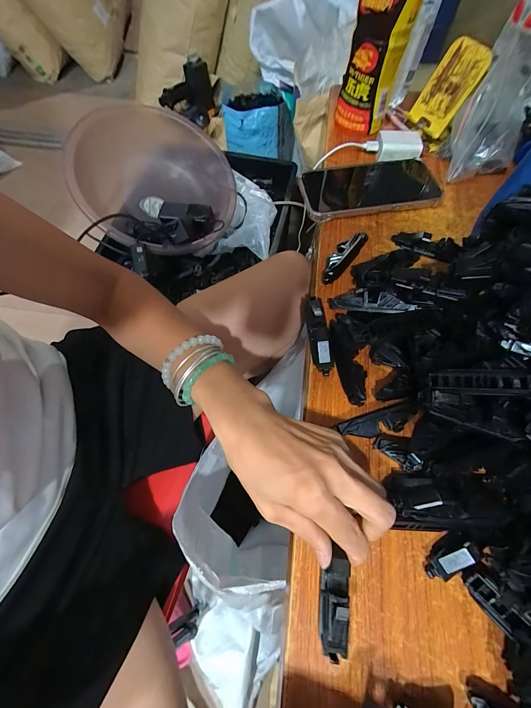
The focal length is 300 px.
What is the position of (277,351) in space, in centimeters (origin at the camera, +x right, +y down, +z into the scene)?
(1.5, -0.4, 39.0)

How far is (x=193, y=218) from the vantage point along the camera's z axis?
0.739 metres

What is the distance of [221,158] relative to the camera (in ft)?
2.690

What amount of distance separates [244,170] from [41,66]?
1691mm

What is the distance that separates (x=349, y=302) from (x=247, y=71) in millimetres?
1180

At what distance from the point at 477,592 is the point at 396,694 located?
81mm

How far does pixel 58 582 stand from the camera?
28.3 cm

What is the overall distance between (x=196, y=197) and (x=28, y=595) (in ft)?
2.798

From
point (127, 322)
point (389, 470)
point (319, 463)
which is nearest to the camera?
point (319, 463)

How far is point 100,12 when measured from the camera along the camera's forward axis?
4.977ft

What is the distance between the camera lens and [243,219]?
0.770 metres

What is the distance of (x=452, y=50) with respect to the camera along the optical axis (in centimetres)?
35.5

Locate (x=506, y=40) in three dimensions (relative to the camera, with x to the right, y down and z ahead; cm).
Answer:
(27.3, -35.5, 34.0)

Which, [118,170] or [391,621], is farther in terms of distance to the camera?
[118,170]

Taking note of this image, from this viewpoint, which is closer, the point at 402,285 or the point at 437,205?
the point at 402,285

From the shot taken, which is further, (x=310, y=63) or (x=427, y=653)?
(x=310, y=63)

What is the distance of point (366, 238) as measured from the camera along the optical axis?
0.338 meters

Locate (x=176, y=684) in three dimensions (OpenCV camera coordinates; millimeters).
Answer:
(-89, 329, 299)

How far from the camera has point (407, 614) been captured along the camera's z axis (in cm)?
20.3

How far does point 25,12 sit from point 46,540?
7.443ft

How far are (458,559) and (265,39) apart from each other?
1106 mm

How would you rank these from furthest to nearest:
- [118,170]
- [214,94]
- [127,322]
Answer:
[214,94] > [118,170] > [127,322]

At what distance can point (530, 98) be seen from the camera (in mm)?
396
